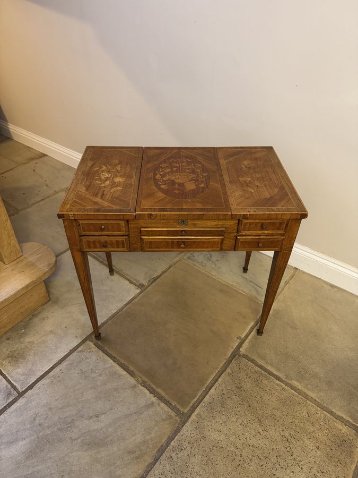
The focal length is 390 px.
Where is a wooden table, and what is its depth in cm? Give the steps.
Pixel: (181, 207)
Endpoints: (60, 207), (304, 207)
Size in the image = 304 − 60 = 244 px
Real size ≈ 87.8 cm
Depth = focal length × real size / size in the image = 390 × 87.8 / 244 = 140.3 cm
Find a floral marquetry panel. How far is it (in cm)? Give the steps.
Pixel: (181, 184)
Endpoints: (140, 180), (225, 188)
Size in the image = √((225 − 140)² + (188 − 180)²) = 85 px
Real size ≈ 31.7 cm
Depth = focal length × real size / size in the image = 390 × 31.7 / 85 = 145.4 cm
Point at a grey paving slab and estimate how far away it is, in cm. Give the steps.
Pixel: (181, 331)
Endpoints: (128, 364), (244, 294)
Size in the image = √((244 − 128)² + (364 − 294)²) = 135 px
Real size ≈ 62.1 cm
Depth = focal length × real size / size in the image = 390 × 62.1 / 135 = 179.4 cm
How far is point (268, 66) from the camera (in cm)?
171.9
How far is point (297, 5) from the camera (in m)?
1.546
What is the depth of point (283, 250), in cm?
144.9
